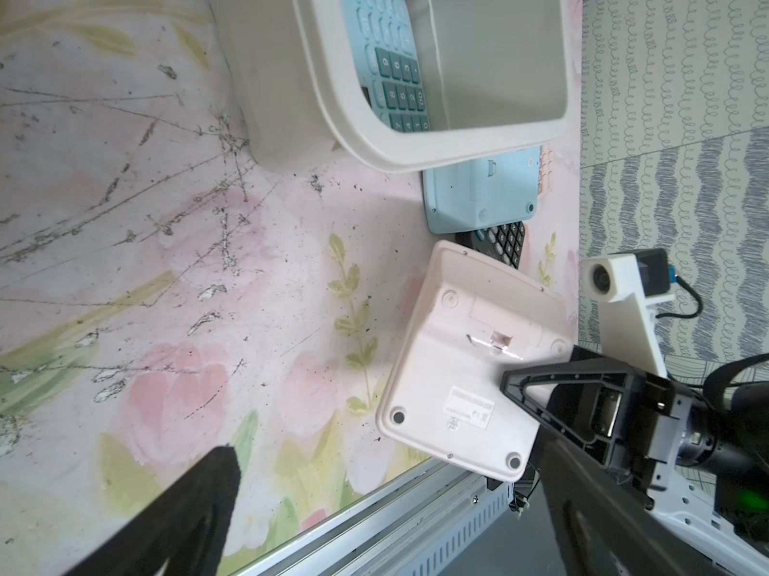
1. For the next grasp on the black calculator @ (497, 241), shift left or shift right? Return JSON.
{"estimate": "right"}
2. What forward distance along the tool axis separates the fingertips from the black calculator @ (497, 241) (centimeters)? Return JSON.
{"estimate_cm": 32.0}
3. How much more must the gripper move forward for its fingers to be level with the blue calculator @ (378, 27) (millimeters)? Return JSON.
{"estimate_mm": 237}
